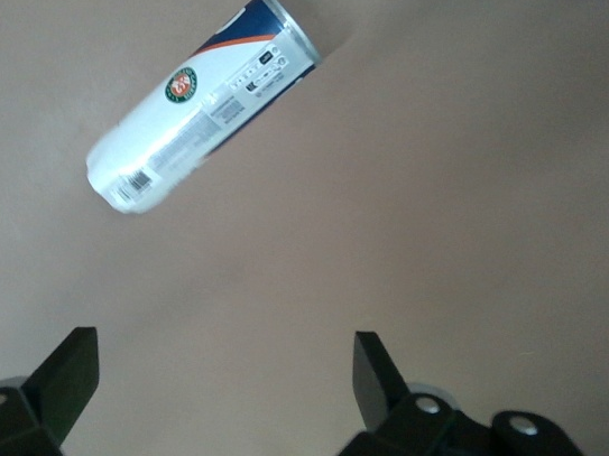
**how far should the hand go to the side and up or down to be in front of the can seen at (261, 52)
Use centimetres. No need to be exact.**
right 2 cm; up 15 cm

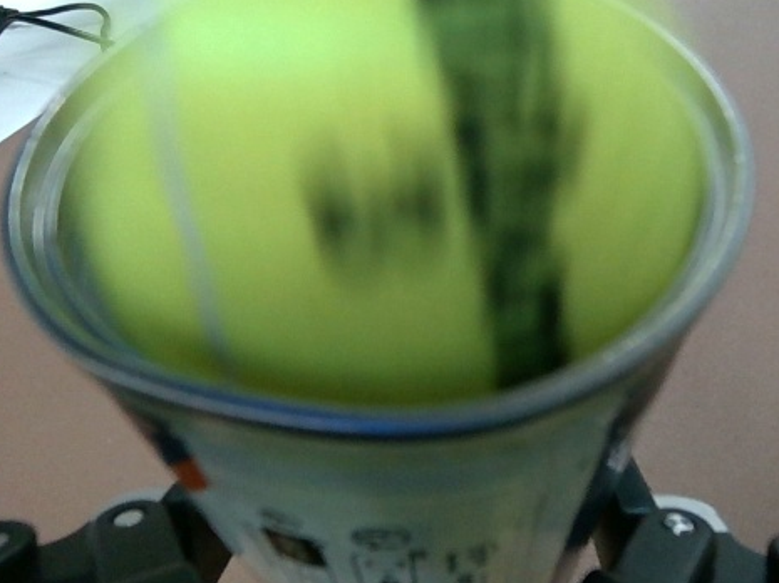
**how far should the hand go to the side and up or down to be in front of the ball
Use centimetres. No need to be exact.**
left 1 cm; up 8 cm

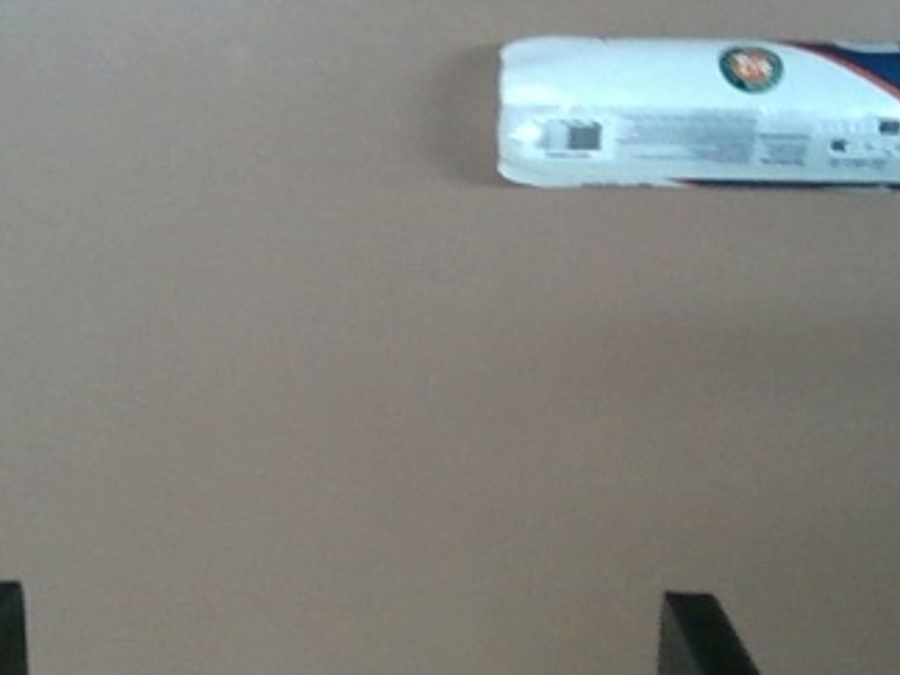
**how far should the hand go to the side and up or down to be in front of the can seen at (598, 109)
Use centimetres. No need to be exact.**
right 10 cm; up 10 cm

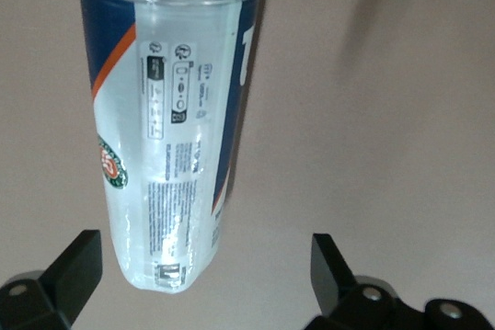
**how far should the hand go to the side and up or down to be in front of the can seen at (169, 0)
Use centimetres. No need to be exact.**
left 1 cm; up 10 cm

